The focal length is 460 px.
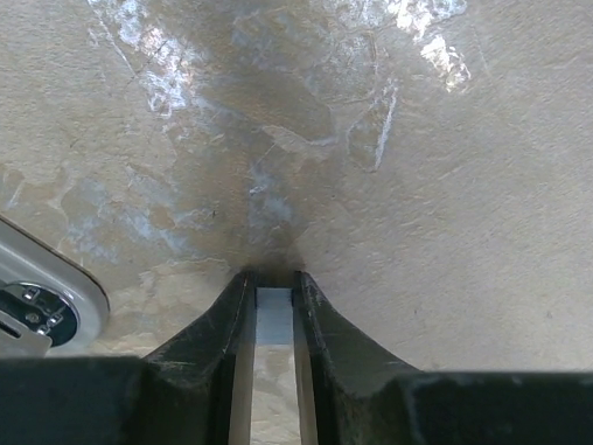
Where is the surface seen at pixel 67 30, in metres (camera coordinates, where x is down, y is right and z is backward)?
(-0.045, -0.054, -0.106)

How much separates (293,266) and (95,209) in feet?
0.206

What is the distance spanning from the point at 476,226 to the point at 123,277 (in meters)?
0.113

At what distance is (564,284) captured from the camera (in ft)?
0.514

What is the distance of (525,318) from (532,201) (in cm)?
4.9

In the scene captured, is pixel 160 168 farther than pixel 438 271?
No

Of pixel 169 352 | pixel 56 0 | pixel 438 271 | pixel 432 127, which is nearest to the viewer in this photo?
pixel 169 352

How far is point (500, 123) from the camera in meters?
0.124

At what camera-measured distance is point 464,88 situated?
4.67 inches

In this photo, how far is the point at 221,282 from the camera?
150 millimetres

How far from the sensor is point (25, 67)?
11.0cm

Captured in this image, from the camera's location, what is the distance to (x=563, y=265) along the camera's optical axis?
0.499 feet

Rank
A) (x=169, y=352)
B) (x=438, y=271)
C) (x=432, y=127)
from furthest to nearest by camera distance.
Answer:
(x=438, y=271) > (x=432, y=127) > (x=169, y=352)

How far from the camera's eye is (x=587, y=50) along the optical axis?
0.115m

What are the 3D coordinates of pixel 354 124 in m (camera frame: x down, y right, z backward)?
(-0.026, 0.015, -0.123)

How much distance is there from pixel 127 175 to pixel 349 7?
2.87 inches

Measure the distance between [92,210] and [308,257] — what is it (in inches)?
2.63

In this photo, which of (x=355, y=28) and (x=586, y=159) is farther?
(x=586, y=159)

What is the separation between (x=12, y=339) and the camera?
5.02 inches

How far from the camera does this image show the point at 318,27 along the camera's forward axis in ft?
0.357

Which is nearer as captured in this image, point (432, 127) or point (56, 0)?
point (56, 0)

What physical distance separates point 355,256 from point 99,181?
0.262 ft

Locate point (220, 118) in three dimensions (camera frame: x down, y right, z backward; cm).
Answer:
(-2.7, -2.0, -12.0)
